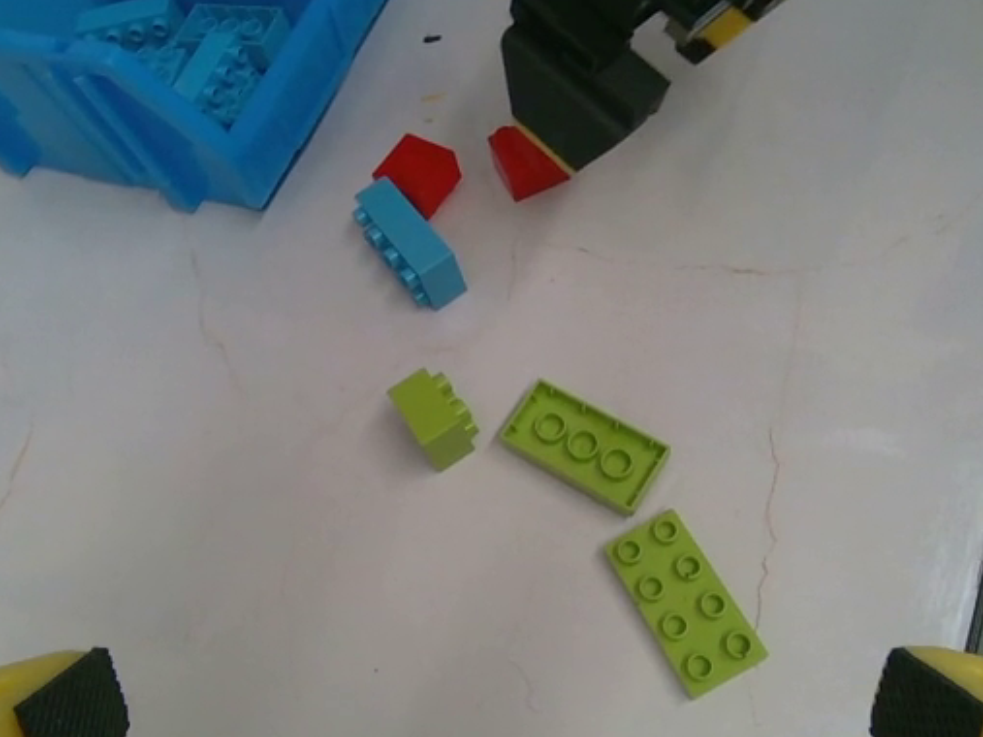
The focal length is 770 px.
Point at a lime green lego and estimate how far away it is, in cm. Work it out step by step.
Pixel: (602, 454)
Endpoints: (519, 409), (649, 482)
Size in pixels = √((649 - 519)² + (482 - 409)²) = 149 px
Physical size ≈ 6.3 cm
Depth = focal length · physical size / size in pixels = 770 · 6.3 / 149 = 32.6 cm
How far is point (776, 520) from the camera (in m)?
0.297
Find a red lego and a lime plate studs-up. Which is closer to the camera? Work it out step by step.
Red lego: pixel (425, 171), depth ≈ 38.1 cm
Lime plate studs-up: pixel (708, 642), depth ≈ 27.5 cm
Compare the depths: 27.5 < 38.1
Closer to the camera: lime plate studs-up
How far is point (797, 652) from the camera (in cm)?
27.6
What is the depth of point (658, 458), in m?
0.309
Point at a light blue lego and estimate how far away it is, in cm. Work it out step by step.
Pixel: (398, 231)
Endpoints: (365, 190), (452, 299)
Size in pixels = √((452 - 365)² + (299 - 190)²) = 139 px
Physical size ≈ 6.9 cm
Depth = focal length · physical size / size in pixels = 770 · 6.9 / 139 = 38.2 cm
